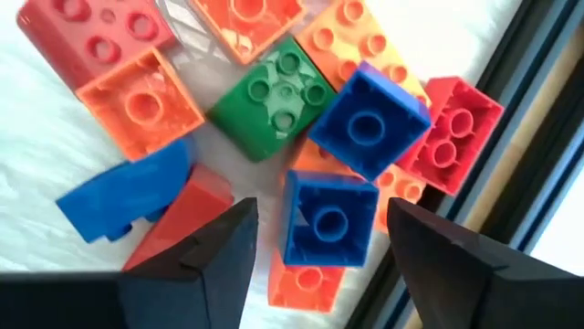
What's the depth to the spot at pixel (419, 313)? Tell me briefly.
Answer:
The spot at pixel (419, 313) sits about 8.6 centimeters away.
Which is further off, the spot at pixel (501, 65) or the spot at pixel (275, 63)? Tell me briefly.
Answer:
The spot at pixel (501, 65), I'd say.
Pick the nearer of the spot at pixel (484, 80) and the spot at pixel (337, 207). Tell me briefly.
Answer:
That's the spot at pixel (337, 207).
